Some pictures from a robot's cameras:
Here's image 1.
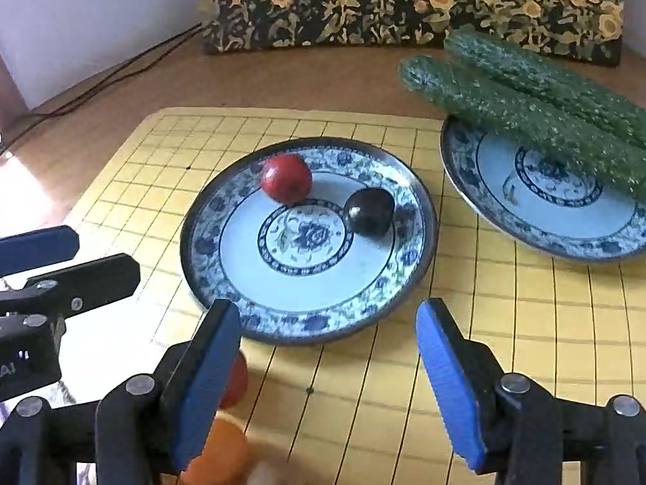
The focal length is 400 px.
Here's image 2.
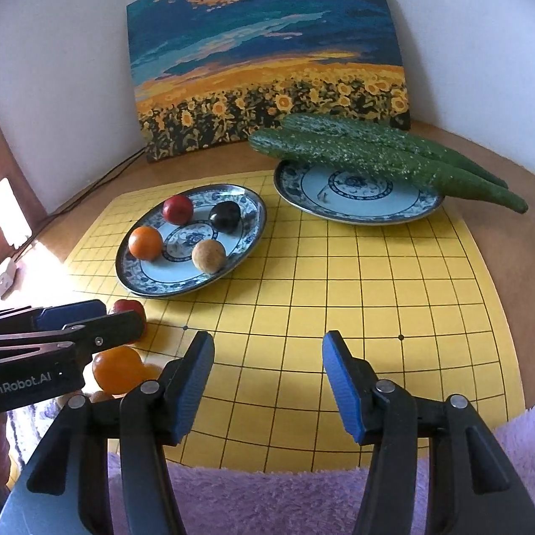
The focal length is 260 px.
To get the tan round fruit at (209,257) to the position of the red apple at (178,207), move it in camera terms 4cm left, 5cm up and 5cm forward.
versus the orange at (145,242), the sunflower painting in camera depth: farther
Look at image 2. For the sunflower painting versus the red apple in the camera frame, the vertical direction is up.
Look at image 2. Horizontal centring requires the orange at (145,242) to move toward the right.
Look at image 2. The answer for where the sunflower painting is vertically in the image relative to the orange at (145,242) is up.
